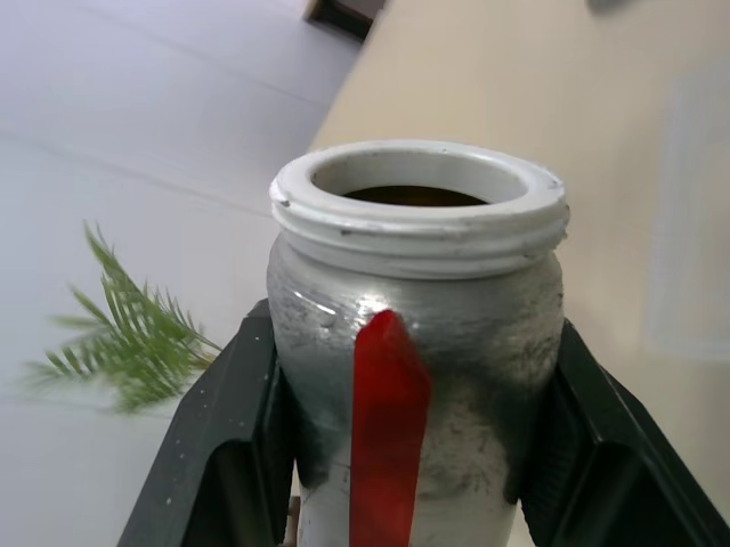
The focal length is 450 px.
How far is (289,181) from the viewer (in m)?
0.06

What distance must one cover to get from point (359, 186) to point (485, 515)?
0.06 m

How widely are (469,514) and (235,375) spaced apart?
41 mm

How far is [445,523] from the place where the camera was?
0.07 m

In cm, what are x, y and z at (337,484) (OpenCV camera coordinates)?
(-0.4, 3.3, 7.0)

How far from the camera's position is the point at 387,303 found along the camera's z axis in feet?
0.18

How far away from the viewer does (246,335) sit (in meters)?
0.07

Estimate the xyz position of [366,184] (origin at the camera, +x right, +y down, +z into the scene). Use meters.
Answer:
(0.000, -0.015, 0.076)

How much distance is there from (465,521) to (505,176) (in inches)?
2.12

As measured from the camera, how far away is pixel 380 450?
0.195 feet

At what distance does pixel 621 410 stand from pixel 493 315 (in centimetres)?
2.4

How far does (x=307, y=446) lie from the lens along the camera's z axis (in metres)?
0.07

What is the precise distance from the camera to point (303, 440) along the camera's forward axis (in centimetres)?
7.0

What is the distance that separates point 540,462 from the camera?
7.0cm

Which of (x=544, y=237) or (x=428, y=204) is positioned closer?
(x=544, y=237)

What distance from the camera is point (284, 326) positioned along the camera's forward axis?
0.210ft

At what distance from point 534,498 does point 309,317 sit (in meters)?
0.05

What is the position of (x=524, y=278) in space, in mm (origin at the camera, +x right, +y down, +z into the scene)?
(21, 0, 59)

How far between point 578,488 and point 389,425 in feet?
0.09
